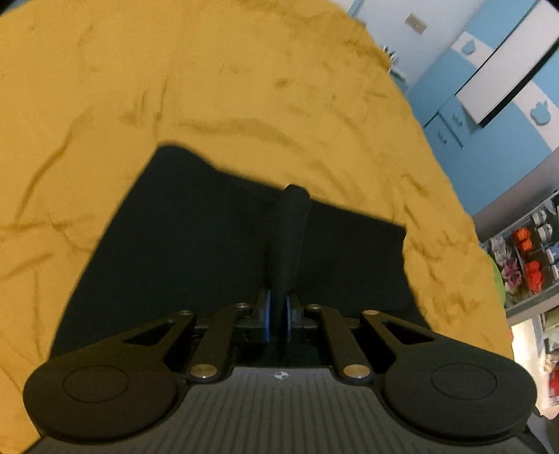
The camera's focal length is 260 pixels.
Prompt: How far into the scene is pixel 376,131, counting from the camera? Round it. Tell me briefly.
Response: The camera is separated from pixel 376,131 by 48 centimeters.

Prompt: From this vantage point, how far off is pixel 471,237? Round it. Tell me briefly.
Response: The distance from the camera to pixel 471,237 is 43 centimeters.

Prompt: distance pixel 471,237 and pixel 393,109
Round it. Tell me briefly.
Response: Pixel 471,237 and pixel 393,109 are 43 centimeters apart.

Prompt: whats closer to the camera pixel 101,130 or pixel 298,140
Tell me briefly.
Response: For pixel 101,130 versus pixel 298,140, closer to the camera is pixel 101,130.

